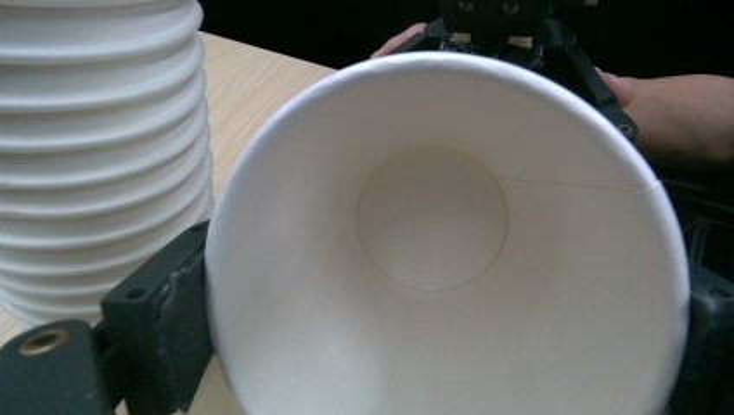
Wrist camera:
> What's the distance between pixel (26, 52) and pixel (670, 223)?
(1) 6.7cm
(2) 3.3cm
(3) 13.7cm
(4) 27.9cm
3
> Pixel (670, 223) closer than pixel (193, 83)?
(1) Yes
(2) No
1
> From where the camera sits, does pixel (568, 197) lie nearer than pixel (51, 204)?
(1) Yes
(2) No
1
